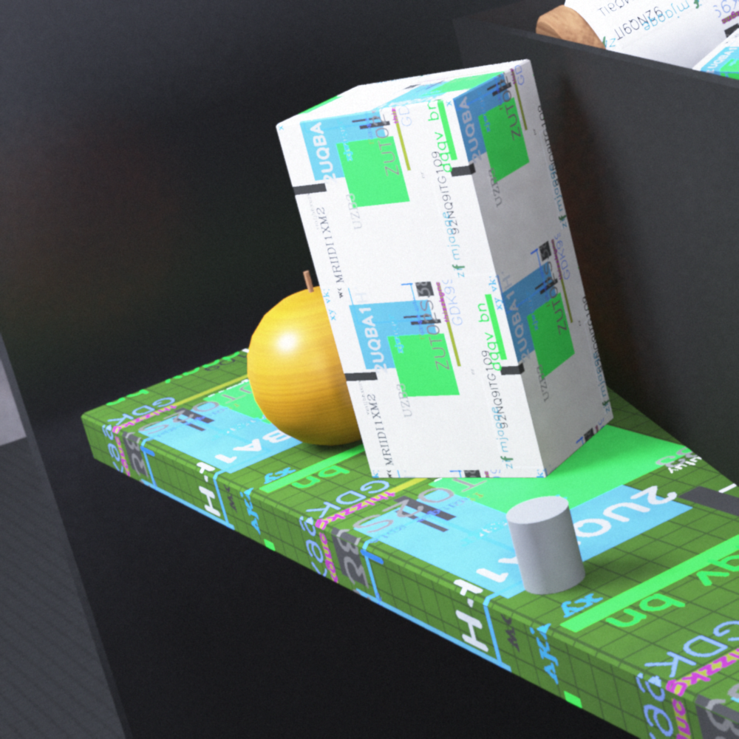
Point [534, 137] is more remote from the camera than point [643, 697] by 18.4cm.
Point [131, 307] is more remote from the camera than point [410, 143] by 40.2cm.
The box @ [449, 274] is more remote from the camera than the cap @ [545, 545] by 10.4cm.
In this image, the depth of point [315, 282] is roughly 123.5cm.
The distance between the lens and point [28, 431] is 116.7cm.
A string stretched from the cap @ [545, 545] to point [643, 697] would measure 8.2cm.
